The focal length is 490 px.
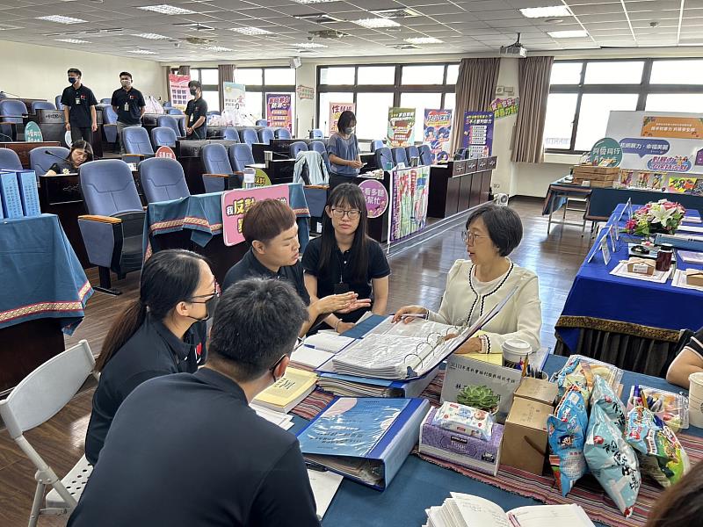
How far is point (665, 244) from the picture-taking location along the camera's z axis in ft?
9.95

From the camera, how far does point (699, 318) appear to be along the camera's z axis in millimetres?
2389

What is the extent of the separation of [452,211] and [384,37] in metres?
3.66

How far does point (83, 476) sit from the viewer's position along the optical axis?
148cm

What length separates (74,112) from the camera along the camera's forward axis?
24.7 feet

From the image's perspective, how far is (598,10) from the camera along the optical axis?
6.09 m

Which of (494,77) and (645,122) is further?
(494,77)

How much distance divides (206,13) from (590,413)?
26.9 feet

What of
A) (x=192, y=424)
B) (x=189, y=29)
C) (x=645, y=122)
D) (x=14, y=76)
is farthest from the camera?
(x=14, y=76)

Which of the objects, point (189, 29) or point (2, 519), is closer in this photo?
point (2, 519)

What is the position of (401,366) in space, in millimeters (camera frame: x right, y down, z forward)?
(129, 269, 1266)

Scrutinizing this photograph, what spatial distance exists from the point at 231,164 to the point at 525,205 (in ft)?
20.6

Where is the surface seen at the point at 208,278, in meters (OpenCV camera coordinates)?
(-0.43, 0.05, 1.47)

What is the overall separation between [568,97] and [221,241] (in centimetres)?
864

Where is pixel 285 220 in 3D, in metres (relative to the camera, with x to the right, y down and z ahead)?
(-0.27, -0.18, 1.96)

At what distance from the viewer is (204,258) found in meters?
1.60

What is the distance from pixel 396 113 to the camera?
9.38 meters

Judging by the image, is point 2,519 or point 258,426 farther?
point 2,519

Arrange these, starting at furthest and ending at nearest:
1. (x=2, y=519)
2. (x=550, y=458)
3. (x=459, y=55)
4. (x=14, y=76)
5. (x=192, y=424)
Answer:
(x=14, y=76) > (x=459, y=55) > (x=2, y=519) > (x=550, y=458) > (x=192, y=424)

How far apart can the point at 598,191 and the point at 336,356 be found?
610 centimetres

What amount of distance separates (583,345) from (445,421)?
6.13 ft

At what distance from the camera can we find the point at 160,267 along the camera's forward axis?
1.39 meters

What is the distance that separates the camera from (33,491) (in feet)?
6.22
